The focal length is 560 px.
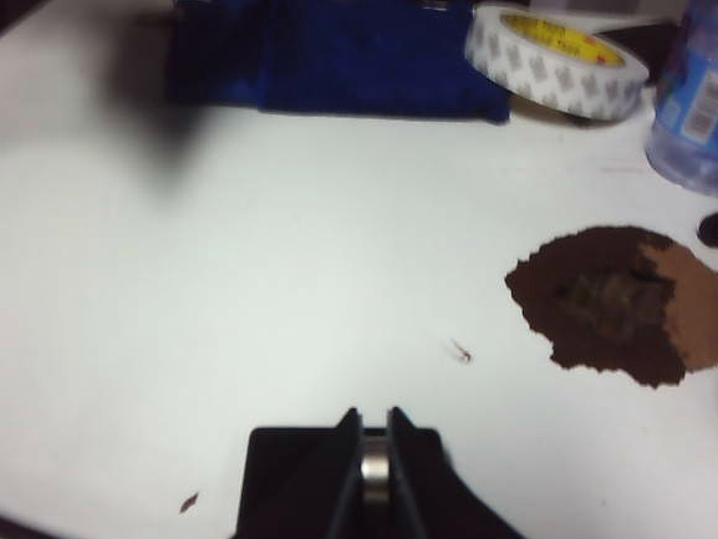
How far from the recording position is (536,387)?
19.1 centimetres

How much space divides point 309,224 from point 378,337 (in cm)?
6.8

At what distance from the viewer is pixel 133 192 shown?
0.250 m

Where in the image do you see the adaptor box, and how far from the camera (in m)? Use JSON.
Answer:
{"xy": [332, 482], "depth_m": 0.080}

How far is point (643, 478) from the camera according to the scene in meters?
0.170

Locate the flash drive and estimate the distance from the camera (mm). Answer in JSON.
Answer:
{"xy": [375, 463], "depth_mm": 97}

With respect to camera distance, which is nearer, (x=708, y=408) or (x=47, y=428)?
(x=47, y=428)

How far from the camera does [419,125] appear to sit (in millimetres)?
322

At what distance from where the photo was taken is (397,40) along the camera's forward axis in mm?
337

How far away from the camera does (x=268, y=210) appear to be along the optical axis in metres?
0.248

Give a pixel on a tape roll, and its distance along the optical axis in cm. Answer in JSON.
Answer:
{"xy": [556, 55], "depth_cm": 32.0}

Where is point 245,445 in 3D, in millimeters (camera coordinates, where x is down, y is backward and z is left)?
(51, -164, 33)

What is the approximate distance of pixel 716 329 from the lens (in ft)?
0.731

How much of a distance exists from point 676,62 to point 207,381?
0.290 metres

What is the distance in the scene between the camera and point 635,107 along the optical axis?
0.372m

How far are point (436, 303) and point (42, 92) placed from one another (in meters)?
0.247

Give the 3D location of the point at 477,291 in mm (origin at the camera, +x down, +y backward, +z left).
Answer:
(9, -223, -47)

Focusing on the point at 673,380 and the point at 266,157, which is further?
the point at 266,157

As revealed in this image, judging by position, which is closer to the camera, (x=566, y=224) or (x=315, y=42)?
(x=566, y=224)
